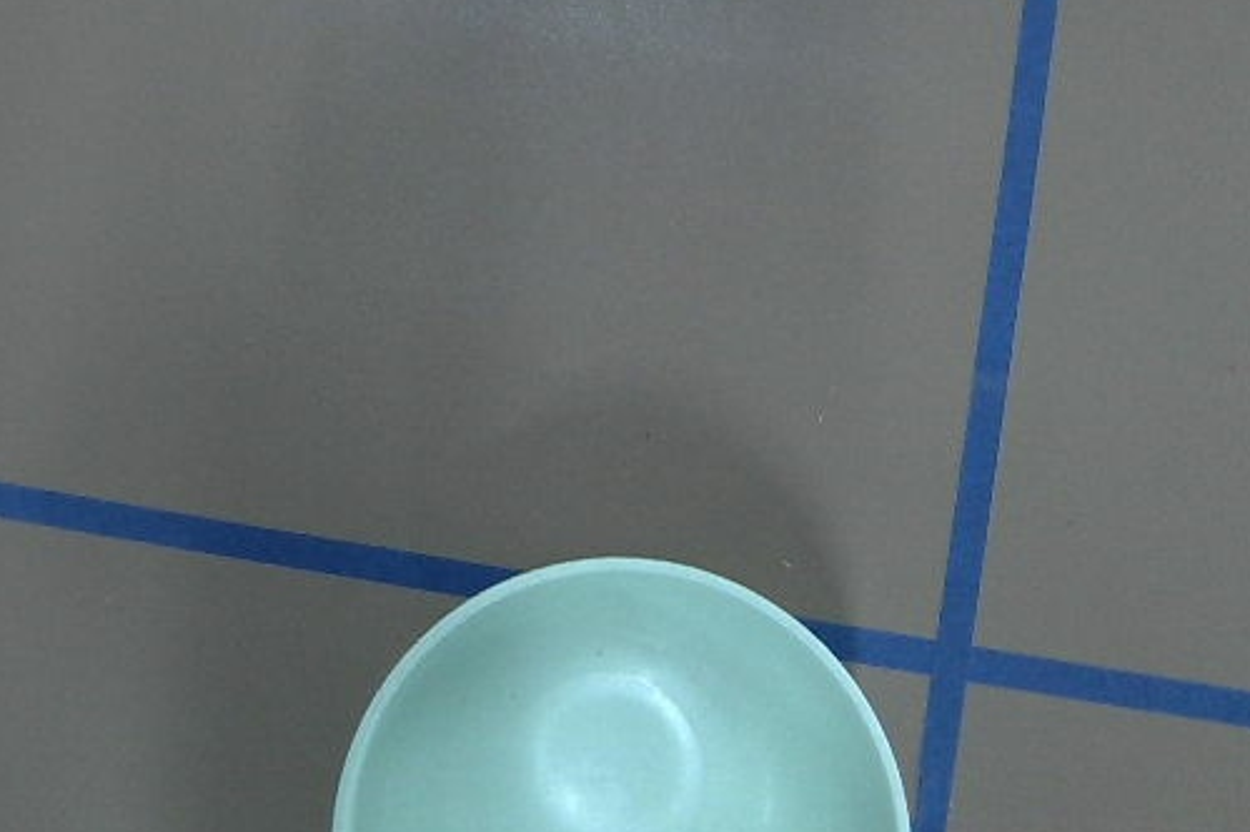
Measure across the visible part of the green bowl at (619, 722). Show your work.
True span ≈ 12.1 cm
Edges: (361, 722), (878, 722)
Span in the image = 878 - 361 = 517 px
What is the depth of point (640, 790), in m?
0.32
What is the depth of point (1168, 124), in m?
0.34
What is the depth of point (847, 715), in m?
0.28
